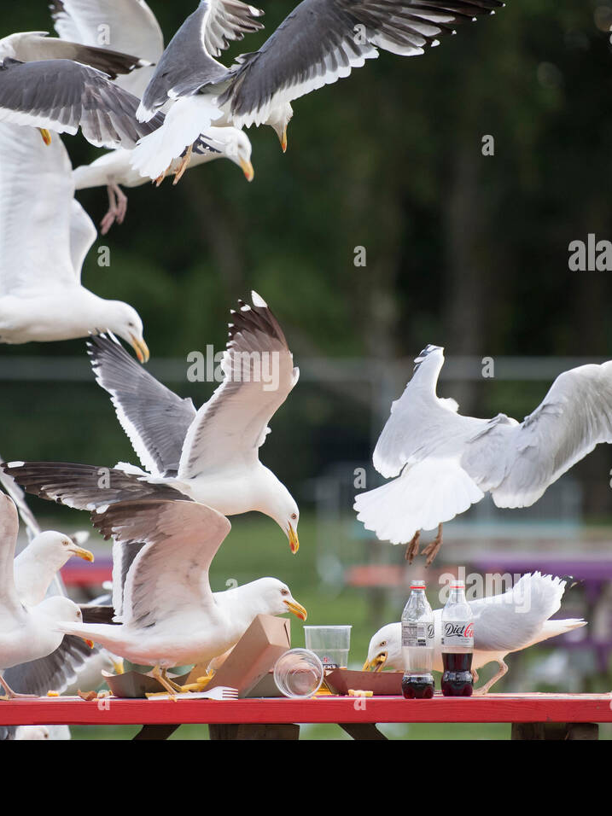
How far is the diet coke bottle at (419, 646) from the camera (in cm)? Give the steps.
Edges: (417, 580), (417, 698)
Physical size ≈ 35.5 cm
Size in pixels = 698 - 580 = 118 px
Focal length ≈ 1480 px
Distance = focal length × physical size / size in pixels = 1480 × 35.5 / 118 = 445.3 cm
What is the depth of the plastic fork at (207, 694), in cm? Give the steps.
Edges: (147, 694), (238, 694)
Physical size ≈ 27.0 cm
Size in pixels = 238 - 147 = 91 px
Distance = focal length × physical size / size in pixels = 1480 × 27.0 / 91 = 439.1 cm
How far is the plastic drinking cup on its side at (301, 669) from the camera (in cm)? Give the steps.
Edges: (272, 672), (323, 672)
Physical size ≈ 15.0 cm
Size in pixels = 323 - 272 = 51 px
Distance = focal length × physical size / size in pixels = 1480 × 15.0 / 51 = 435.3 cm
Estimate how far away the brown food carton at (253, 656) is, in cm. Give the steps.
Edges: (206, 687), (289, 619)
Physical size ≈ 32.0 cm
Size in pixels = √((289 - 206)² + (687 - 619)²) = 107 px
Distance = focal length × physical size / size in pixels = 1480 × 32.0 / 107 = 442.6 cm
